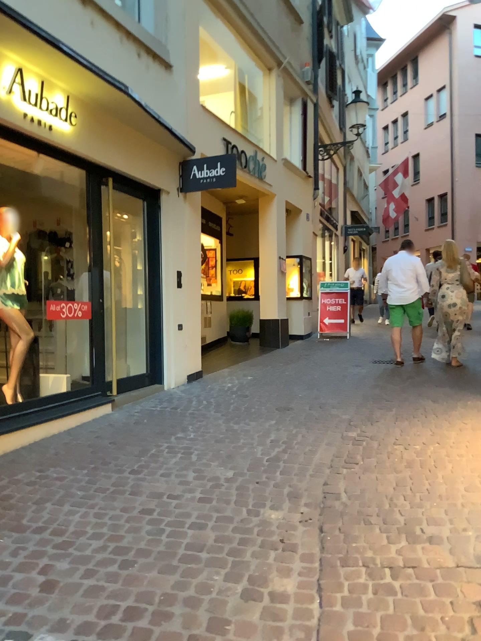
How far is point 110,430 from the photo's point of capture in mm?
4426

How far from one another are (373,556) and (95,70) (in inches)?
153

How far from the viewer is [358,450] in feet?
12.6

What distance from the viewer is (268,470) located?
139 inches

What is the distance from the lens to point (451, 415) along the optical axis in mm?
4523

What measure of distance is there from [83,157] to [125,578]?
3.55 meters

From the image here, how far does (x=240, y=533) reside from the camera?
2.68 metres

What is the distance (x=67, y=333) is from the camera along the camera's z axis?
4.89m

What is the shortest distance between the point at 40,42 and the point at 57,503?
3.06 m

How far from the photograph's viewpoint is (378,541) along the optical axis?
2.56 meters

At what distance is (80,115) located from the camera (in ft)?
14.9

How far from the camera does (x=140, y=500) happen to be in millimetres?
3045

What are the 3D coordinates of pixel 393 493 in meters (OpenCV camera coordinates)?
(0.89, 1.04, 3.09)

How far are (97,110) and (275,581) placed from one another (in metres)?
4.15

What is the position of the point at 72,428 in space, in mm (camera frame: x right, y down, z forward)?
(-1393, 958, 4445)

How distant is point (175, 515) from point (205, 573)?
0.57 meters

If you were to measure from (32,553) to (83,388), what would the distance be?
258 centimetres

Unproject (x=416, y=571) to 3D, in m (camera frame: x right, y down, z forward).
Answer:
(0.76, 1.11, 2.29)
